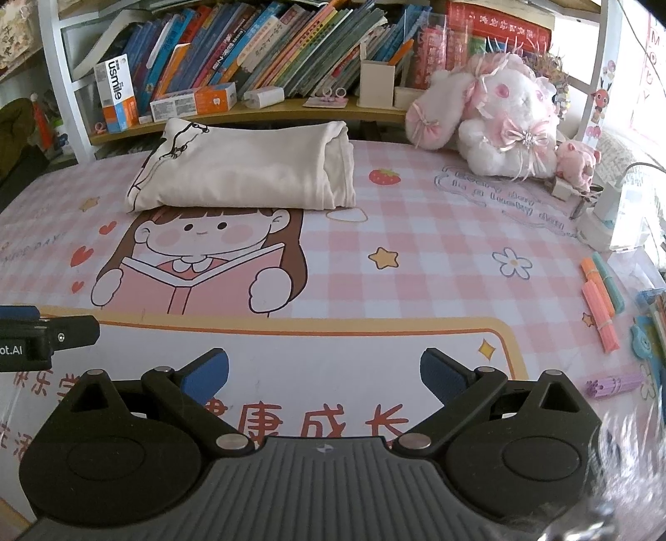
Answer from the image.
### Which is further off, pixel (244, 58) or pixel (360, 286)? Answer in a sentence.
That's pixel (244, 58).

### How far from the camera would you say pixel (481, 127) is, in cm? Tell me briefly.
Roughly 32.2 centimeters.

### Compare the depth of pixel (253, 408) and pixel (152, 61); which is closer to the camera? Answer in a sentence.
It's pixel (253, 408).

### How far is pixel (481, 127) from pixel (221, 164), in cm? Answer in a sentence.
My estimate is 31.4 centimeters.

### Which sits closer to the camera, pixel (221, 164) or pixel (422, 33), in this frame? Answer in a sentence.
Pixel (221, 164) is nearer the lens.

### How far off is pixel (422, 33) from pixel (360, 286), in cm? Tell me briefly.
~41.0 centimeters

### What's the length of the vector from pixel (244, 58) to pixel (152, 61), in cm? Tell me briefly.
Straight line: 17.6 centimeters.

